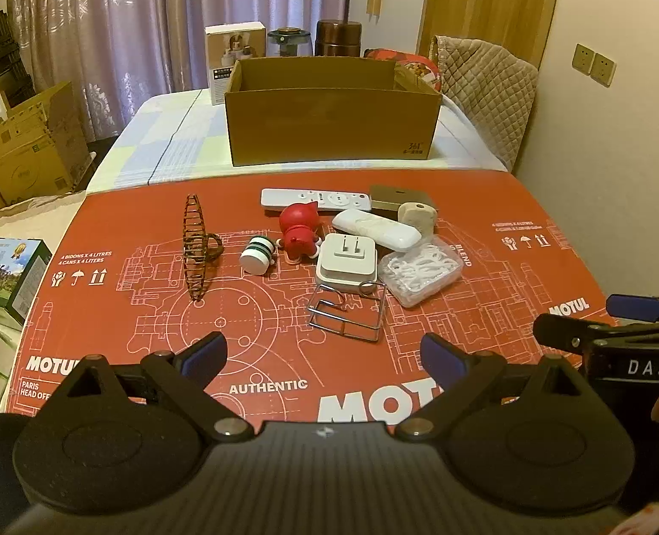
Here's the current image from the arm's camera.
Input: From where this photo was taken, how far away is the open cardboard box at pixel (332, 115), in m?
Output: 0.428 m
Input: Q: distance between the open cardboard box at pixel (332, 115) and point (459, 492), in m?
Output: 0.467 m
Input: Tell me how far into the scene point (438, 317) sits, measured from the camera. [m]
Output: 0.316 m
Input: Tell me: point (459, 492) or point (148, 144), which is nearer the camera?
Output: point (459, 492)
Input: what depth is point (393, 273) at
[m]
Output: 0.322 m
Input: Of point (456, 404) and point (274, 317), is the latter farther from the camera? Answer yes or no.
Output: yes
